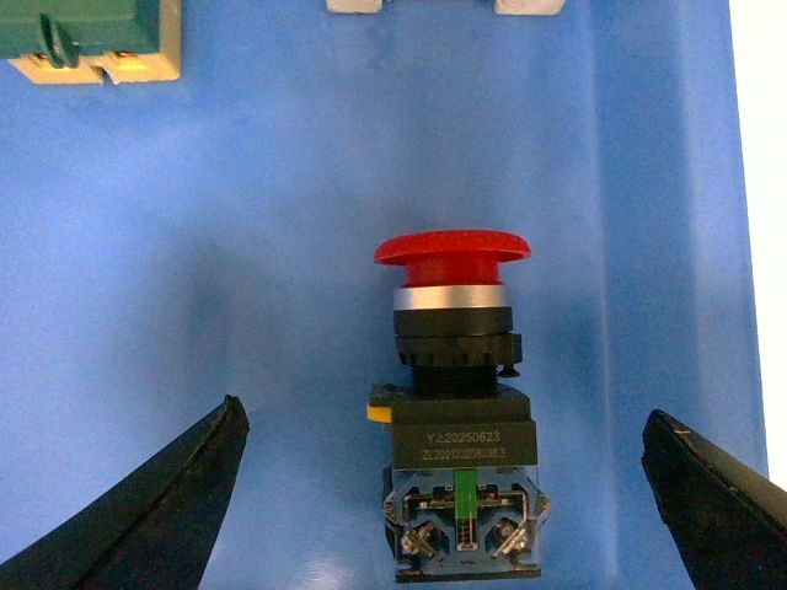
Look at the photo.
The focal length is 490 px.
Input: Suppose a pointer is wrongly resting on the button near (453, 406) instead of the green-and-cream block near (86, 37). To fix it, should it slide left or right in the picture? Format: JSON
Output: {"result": "left"}
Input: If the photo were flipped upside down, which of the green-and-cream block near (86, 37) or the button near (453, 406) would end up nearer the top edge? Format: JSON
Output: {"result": "the button"}
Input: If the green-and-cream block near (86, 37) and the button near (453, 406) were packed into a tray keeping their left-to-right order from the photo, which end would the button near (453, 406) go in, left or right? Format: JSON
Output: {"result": "right"}
